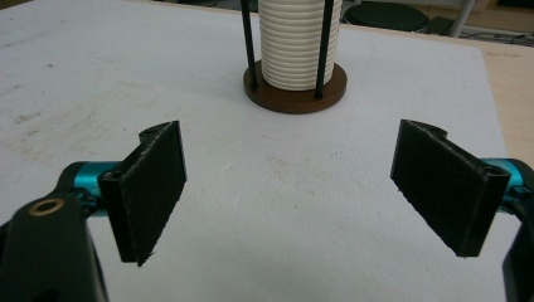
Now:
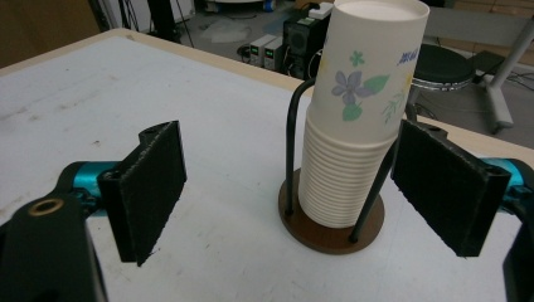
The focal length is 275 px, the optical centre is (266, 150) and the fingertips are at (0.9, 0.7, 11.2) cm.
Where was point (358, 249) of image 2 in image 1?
[325, 107]
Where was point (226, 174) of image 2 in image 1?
[189, 73]
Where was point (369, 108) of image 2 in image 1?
out of view
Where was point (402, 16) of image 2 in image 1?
out of view
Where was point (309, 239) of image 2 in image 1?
[275, 102]
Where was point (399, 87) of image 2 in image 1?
out of view
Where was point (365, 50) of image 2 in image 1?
out of view
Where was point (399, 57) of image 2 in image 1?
out of view
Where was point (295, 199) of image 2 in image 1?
[259, 77]
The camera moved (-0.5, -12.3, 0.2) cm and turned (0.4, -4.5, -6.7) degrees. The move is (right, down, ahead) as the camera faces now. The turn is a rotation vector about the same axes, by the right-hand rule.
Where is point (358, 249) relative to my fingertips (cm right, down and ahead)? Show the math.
In image 1: (325, 107)
Lens distortion: small
Corrected for the turn = (325, 107) rotated by (-0.4, 4.5, 6.7) degrees = (353, 117)
Shift in y = 117 - 249 = -132 px
Pixels from centre = 117 - 150 = -33 px
Depth = (focal length * move down - pixels from centre * move ahead) / shift = (275 * (-12.3) - (-33) * 0.2) / (-132) = (-3382.5 - (-6.6)) / (-132) = -3375.9 / (-132) = 25.6 cm
Right of the camera = (x - centre x) * depth / focal length = (358 - 266) * 25.6 / 275 = 8.6 cm
Down from the camera = (y - centre y) * depth / focal length = (249 - 150) * 25.6 / 275 = 9.2 cm
Offset = (right, down, depth) - fingertips = (8.6, 9.2, 25.6) - (0.9, 0.7, 11.2) = (7.7, 8.5, 14.4) cm
If I closed now, would that point be between the fingertips? no
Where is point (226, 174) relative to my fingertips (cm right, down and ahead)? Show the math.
In image 1: (189, 73)
Lens distortion: small
Corrected for the turn = (189, 73) rotated by (-0.4, 4.5, 6.7) degrees = (221, 69)
Shift in y = 69 - 174 = -105 px
Pixels from centre = 69 - 150 = -81 px
Depth = (focal length * move down - pixels from centre * move ahead) / shift = (275 * (-12.3) - (-81) * 0.2) / (-105) = (-3382.5 - (-16.2)) / (-105) = -3366.3 / (-105) = 32.1 cm
Right of the camera = (x - centre x) * depth / focal length = (226 - 266) * 32.1 / 275 = -4.7 cm
Down from the camera = (y - centre y) * depth / focal length = (174 - 150) * 32.1 / 275 = 2.8 cm
Offset = (right, down, depth) - fingertips = (-4.7, 2.8, 32.1) - (0.9, 0.7, 11.2) = (-5.6, 2.1, 20.9) cm
If I closed now, would that point be between the fingertips? no
